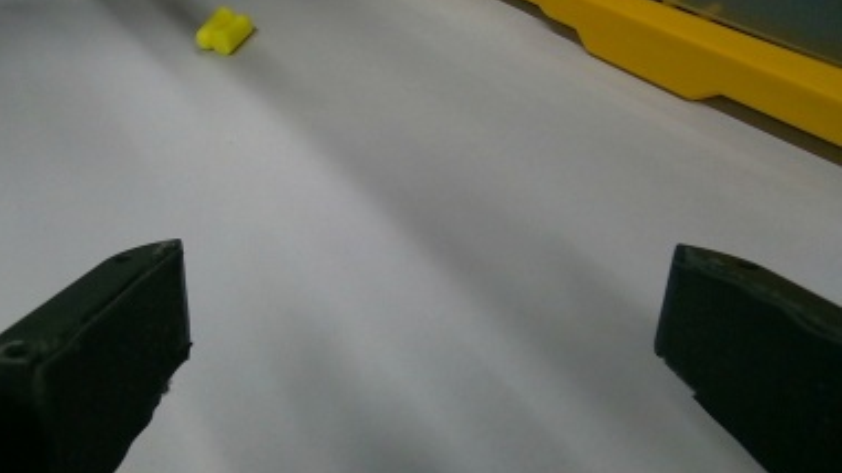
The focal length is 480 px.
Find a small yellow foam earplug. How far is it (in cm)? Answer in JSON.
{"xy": [226, 29], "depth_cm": 24.4}
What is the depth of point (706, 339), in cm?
7.3
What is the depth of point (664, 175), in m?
0.167
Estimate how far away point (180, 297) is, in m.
0.086
